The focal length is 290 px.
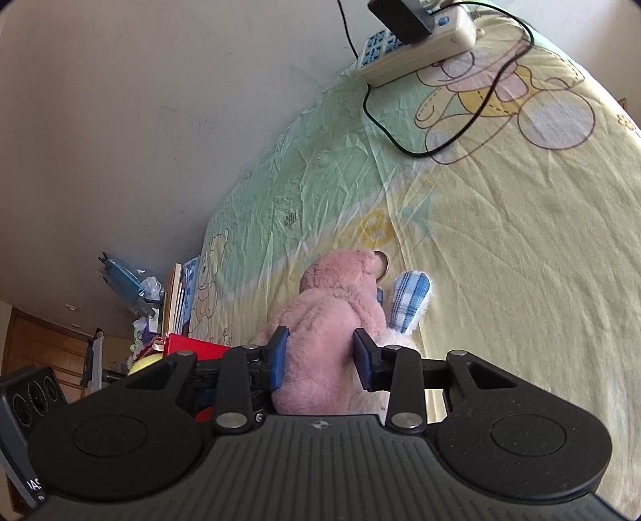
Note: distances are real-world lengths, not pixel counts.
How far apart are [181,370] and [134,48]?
558 mm

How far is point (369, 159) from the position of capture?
312 millimetres

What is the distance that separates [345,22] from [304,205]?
29.9cm

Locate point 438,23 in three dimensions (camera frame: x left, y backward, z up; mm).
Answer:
(-125, -229, 256)

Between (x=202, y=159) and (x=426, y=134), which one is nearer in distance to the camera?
(x=426, y=134)

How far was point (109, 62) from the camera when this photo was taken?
35.0 cm

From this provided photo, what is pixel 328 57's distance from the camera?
41.3 centimetres

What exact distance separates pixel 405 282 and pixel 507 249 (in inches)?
3.05

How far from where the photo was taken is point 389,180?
10.99 inches

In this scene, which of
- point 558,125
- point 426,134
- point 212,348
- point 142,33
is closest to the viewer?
point 558,125

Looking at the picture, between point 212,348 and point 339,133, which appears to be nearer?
point 212,348

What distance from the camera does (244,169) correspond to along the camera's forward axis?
2.065ft

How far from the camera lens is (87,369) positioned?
1.190 m

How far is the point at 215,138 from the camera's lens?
1.802ft

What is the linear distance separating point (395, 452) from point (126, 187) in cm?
81.8

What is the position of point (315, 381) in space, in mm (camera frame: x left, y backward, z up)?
(3, -124, -53)

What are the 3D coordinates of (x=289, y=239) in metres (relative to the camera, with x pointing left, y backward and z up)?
(0.043, -0.392, 0.027)

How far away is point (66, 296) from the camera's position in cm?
127.7

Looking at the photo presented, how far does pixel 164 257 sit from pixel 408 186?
0.919 meters

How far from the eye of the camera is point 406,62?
283 mm

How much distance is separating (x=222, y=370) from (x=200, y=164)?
0.631m

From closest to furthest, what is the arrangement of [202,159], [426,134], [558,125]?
[558,125] → [426,134] → [202,159]

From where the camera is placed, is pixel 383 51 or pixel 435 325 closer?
pixel 435 325
